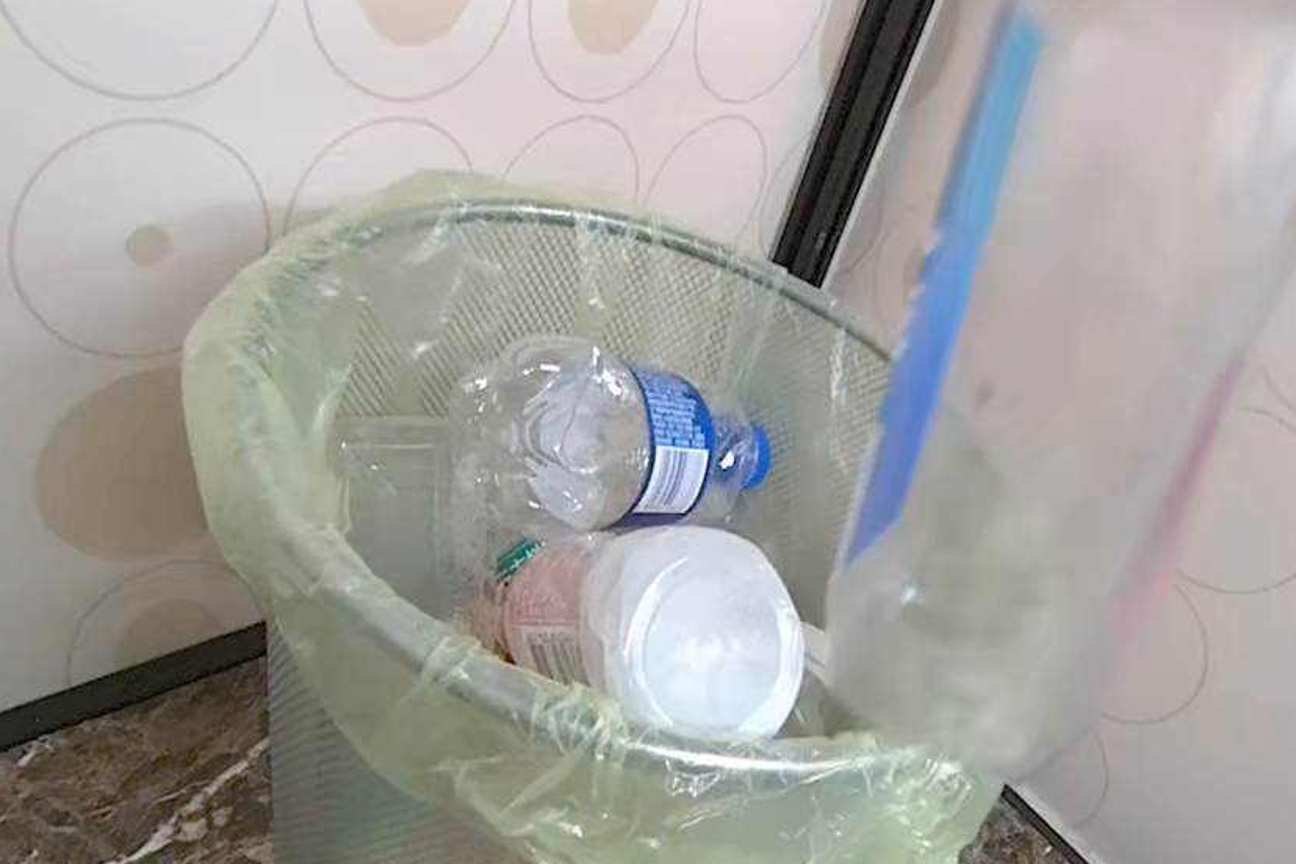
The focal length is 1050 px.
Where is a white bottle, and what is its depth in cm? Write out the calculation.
Position in the image: (656, 612)
Endpoints: (638, 717), (662, 528)
Apparent size = √((662 − 638)² + (717 − 528)²) = 191 px
Actual size ≈ 4.3 cm
Depth = focal length × actual size / apparent size = 1050 × 4.3 / 191 = 23.6 cm
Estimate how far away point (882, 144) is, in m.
0.698
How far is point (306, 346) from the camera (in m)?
0.330
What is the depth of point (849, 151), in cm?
69.1
